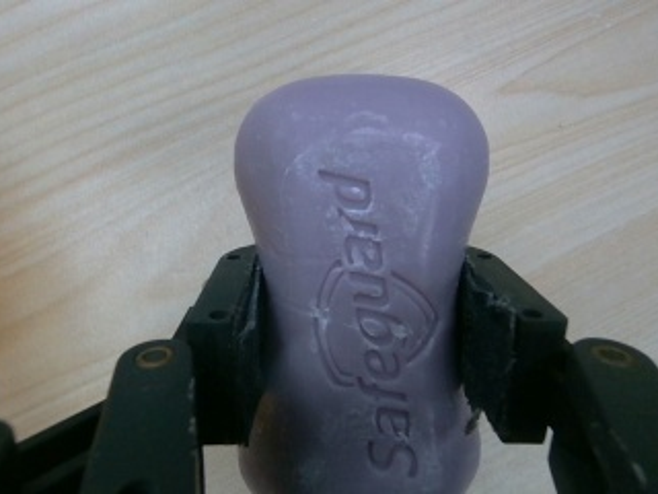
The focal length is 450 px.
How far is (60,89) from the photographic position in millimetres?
166

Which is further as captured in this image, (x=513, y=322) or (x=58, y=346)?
(x=58, y=346)

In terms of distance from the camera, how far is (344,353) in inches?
2.88

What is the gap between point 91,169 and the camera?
163 millimetres

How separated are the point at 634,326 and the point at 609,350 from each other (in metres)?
0.139

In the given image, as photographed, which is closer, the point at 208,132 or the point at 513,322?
the point at 513,322

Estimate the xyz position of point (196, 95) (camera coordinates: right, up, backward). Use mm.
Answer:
(-52, 59, -171)

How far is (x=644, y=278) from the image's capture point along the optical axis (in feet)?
0.597

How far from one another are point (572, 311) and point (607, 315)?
0.048 feet

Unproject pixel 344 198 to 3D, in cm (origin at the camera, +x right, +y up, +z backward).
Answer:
(0.2, 0.8, -7.3)

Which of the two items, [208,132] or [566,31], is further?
[566,31]

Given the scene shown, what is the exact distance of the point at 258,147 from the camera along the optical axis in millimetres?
77

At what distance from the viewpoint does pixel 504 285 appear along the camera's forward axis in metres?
0.077

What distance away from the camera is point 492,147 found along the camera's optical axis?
0.597ft

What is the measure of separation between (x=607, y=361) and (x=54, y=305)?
0.165 m

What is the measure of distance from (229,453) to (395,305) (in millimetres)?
114

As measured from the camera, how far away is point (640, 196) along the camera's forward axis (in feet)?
0.612

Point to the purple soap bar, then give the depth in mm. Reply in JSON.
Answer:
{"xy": [360, 299], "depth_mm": 73}
